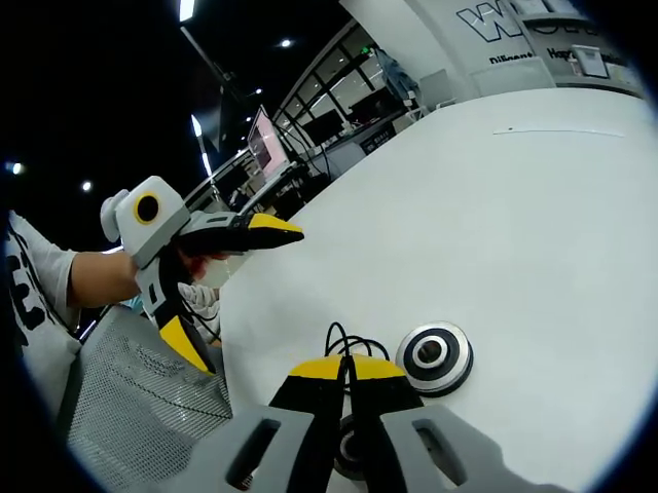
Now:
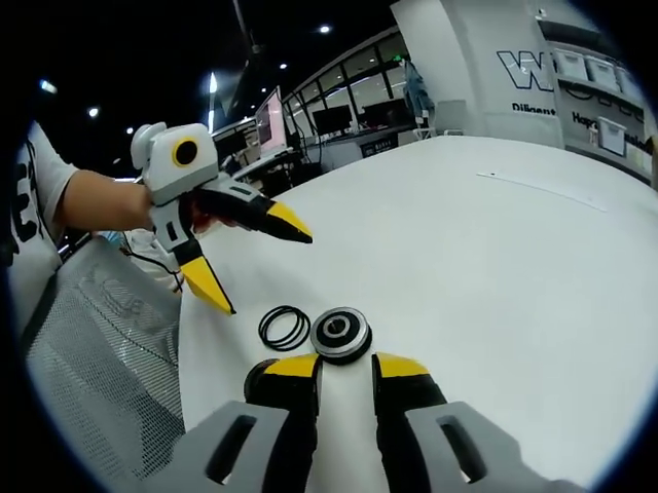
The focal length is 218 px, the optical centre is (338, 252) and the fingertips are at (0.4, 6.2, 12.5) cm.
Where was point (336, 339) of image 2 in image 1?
[431, 369]
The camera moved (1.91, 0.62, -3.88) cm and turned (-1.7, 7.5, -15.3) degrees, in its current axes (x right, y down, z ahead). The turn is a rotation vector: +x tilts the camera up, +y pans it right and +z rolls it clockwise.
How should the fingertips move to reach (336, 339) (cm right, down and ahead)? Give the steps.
Match in image 1: (431, 369)
Lens distortion: too large to triangulate
Depth ≈ 13.9 cm
Right of the camera ≈ -0.1 cm
Down from the camera ≈ 5.9 cm
Offset = (right, down, depth) - fingertips = (-0.1, 5.9, 13.9) - (0.4, 6.2, 12.5) = (-0.5, -0.3, 1.4) cm
Between the fingers? maybe
